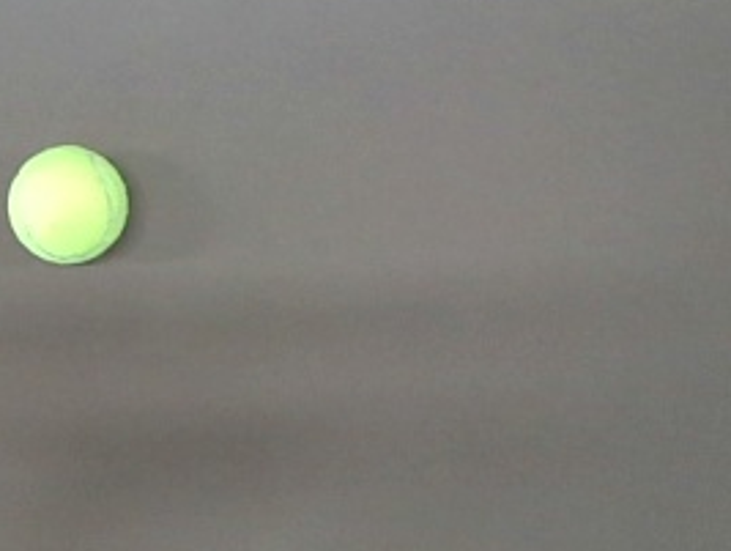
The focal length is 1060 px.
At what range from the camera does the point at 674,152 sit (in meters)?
0.649

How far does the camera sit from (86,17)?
58.8cm

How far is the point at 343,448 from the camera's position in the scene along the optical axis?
66.9 centimetres

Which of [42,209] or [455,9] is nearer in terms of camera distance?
[42,209]

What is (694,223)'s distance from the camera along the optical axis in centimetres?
66.1

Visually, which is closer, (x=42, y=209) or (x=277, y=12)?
(x=42, y=209)

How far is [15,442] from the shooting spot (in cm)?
64.3

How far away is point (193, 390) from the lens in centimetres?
64.9

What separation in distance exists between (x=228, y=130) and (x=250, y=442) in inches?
7.65

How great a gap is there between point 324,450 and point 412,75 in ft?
0.773

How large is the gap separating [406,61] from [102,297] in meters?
0.227

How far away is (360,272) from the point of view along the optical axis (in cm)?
64.4

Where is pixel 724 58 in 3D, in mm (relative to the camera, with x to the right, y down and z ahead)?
(205, -126, 639)

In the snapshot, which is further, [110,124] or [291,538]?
[291,538]

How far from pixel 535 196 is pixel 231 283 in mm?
188

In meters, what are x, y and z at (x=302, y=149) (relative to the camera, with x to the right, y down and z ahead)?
(-0.038, -0.074, 0.622)

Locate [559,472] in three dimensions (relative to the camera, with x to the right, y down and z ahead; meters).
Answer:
(0.119, 0.123, 0.690)

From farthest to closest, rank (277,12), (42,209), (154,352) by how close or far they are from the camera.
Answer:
1. (154,352)
2. (277,12)
3. (42,209)

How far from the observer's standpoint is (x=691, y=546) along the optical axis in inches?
28.04

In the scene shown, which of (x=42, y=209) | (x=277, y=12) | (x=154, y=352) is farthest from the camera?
(x=154, y=352)

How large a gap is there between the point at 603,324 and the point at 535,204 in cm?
8.7

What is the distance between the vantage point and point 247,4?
0.598m

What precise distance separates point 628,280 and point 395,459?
7.01 inches
